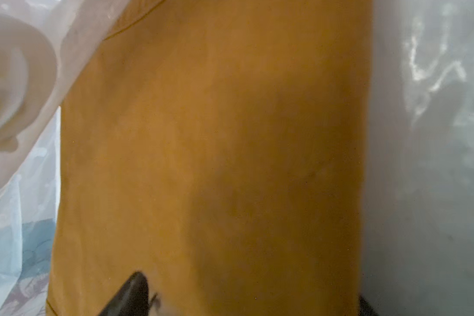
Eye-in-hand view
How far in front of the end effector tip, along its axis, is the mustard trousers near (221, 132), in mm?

33

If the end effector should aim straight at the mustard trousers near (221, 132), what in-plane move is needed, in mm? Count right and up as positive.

(-5, 35)

